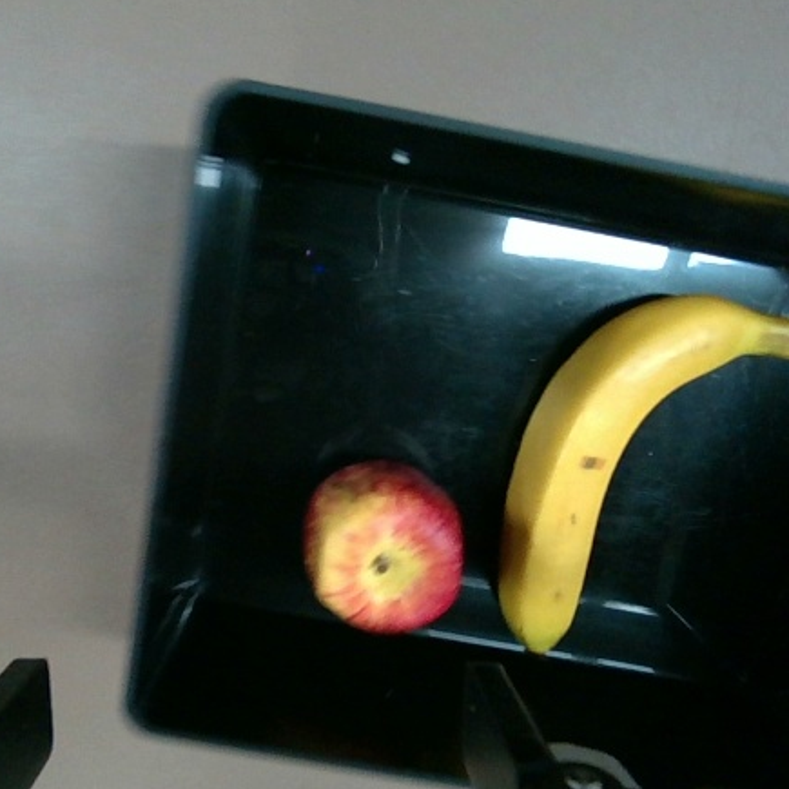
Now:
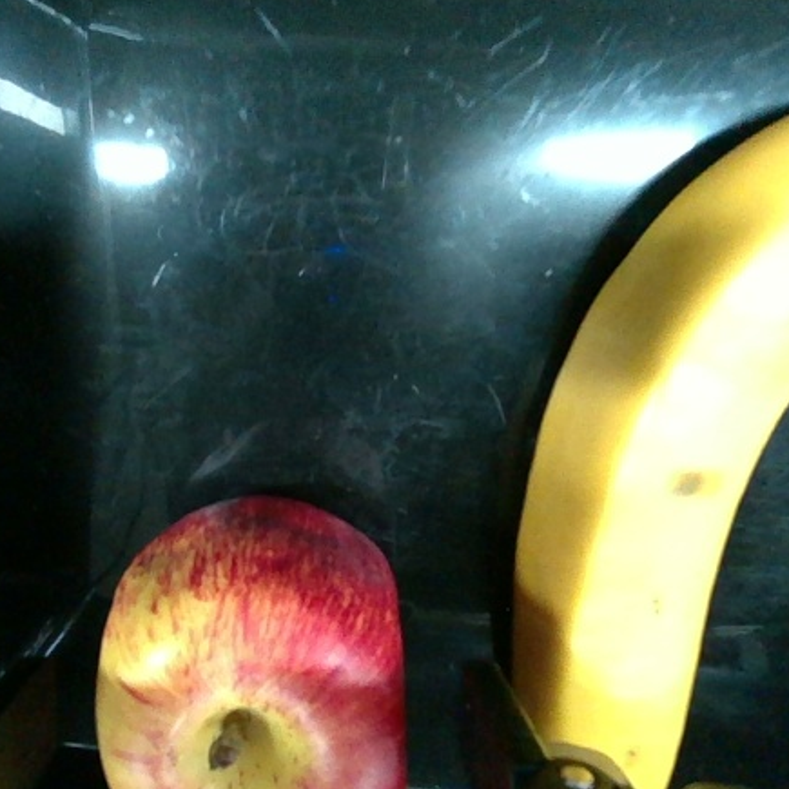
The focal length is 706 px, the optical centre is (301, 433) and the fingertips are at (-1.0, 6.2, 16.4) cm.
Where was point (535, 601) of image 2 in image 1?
[517, 519]
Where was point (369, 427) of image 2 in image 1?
[435, 429]
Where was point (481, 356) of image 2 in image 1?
[496, 397]
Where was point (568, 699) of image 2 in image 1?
[530, 565]
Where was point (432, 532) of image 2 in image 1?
[462, 487]
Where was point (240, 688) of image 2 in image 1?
[394, 537]
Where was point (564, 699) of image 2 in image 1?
[528, 565]
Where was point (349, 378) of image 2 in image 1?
[428, 403]
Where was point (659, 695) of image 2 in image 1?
[571, 565]
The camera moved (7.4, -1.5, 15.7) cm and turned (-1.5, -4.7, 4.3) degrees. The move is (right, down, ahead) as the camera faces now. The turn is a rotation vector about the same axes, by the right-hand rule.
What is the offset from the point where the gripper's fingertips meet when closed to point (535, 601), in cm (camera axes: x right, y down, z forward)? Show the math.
Same point in image 1: (517, 519)
Lens distortion: small
Corrected for the turn = (517, 519) rotated by (1.5, 4.7, -4.3) degrees = (587, 483)
Shift in y = 483 - 601 = -118 px
Pixels from centre = 483 - 433 = 50 px
Depth = (focal length · move down - pixels from centre · move ahead) / shift = (706 · (-1.5) - 50 · 15.7) / (-118) = (-1059 - 785) / (-118) = -1844 / (-118) = 15.6 cm
Right of the camera = (x - centre x) · depth / focal length = (535 - 301) · 15.6 / 706 = 5.2 cm
Down from the camera = (y - centre y) · depth / focal length = (601 - 433) · 15.6 / 706 = 3.7 cm
From the fingertips = (right, down, depth) - fingertips = (5.2, 3.7, 15.6) - (-1.0, 6.2, 16.4) = (6.2, -2.5, -0.8) cm
Would closing now pinch that exact spot? no
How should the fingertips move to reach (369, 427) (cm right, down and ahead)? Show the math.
Same point in image 1: (435, 429)
Lens distortion: small
Corrected for the turn = (435, 429) rotated by (1.5, 4.7, -4.3) degrees = (495, 398)
Shift in x = 495 - 369 = 126 px
Pixels from centre = 495 - 301 = 194 px
Depth = (focal length · move right - pixels from centre · move ahead) / shift = (706 · 7.4 - 194 · 15.7) / 126 = (5224.4 - 3045.8) / 126 = 2178.6 / 126 = 17.3 cm
Right of the camera = (x - centre x) · depth / focal length = (369 - 301) · 17.3 / 706 = 1.7 cm
Down from the camera = (y - centre y) · depth / focal length = (427 - 433) · 17.3 / 706 = -0.1 cm
From the fingertips = (right, down, depth) - fingertips = (1.7, -0.1, 17.3) - (-1.0, 6.2, 16.4) = (2.7, -6.3, 0.9) cm
Would closing now pinch that exact spot? no
